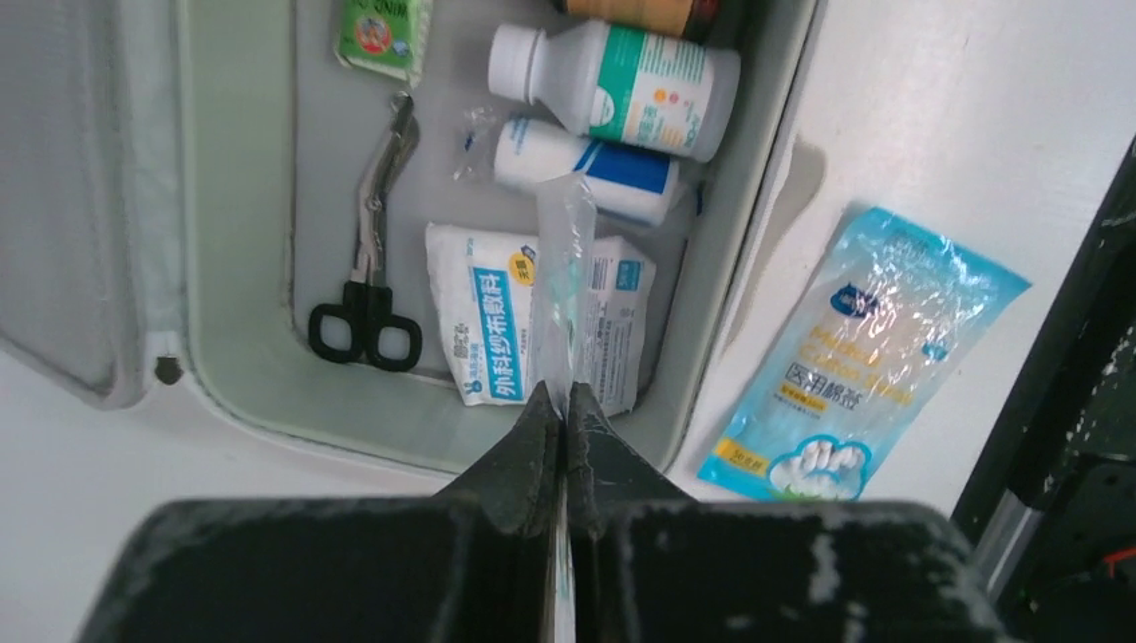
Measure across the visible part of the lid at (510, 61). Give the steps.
True span ≈ 1.7 cm
Edge pixels: (489, 58), (531, 65)
Apparent span = sqrt((531 - 489)^2 + (65 - 58)^2) = 43 px
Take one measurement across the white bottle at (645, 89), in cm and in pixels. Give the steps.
True span ≈ 9.9 cm
Edge pixels: (491, 55), (730, 109)
Apparent span = sqrt((730 - 491)^2 + (109 - 55)^2) = 245 px
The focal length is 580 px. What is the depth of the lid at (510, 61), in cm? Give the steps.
Depth = focal length * true span / apparent span = 580 * 1.7 / 43 = 22.9 cm
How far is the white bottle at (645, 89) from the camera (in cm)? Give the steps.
Depth = focal length * true span / apparent span = 580 * 9.9 / 245 = 23.4 cm
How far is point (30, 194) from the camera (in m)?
0.230
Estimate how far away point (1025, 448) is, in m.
0.337
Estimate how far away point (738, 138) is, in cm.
22.6
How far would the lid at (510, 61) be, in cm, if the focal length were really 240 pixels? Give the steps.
Depth = focal length * true span / apparent span = 240 * 1.7 / 43 = 9.5 cm
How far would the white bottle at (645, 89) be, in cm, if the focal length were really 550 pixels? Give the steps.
Depth = focal length * true span / apparent span = 550 * 9.9 / 245 = 22.2 cm
